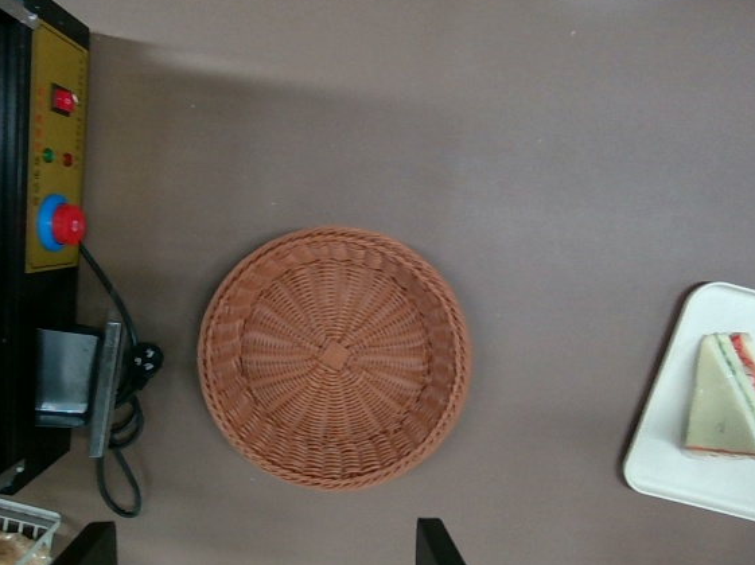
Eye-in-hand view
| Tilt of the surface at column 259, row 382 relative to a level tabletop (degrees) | 3 |
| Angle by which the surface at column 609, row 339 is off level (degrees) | 0 |
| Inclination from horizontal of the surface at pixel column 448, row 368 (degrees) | 54 |
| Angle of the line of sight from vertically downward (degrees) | 7 |
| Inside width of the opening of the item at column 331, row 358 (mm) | 271 |
